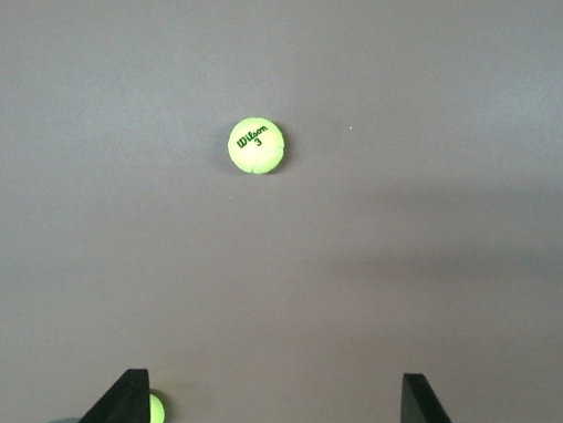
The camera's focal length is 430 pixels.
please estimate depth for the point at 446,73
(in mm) 548
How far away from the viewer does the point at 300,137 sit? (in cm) 57
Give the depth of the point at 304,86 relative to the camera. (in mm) 564
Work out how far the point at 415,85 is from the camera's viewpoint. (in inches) 22
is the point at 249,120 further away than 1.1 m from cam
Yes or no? no
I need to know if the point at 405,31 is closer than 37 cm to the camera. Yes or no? no
